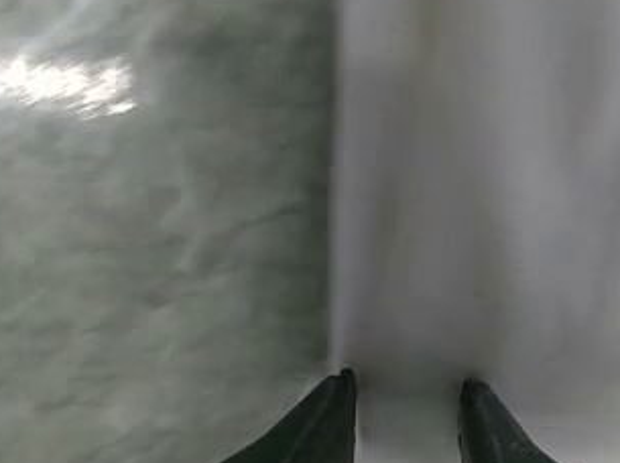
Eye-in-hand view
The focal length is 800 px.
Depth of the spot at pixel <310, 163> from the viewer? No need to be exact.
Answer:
14 cm
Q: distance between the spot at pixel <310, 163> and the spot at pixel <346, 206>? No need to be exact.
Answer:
1 cm
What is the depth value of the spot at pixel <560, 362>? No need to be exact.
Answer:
15 cm
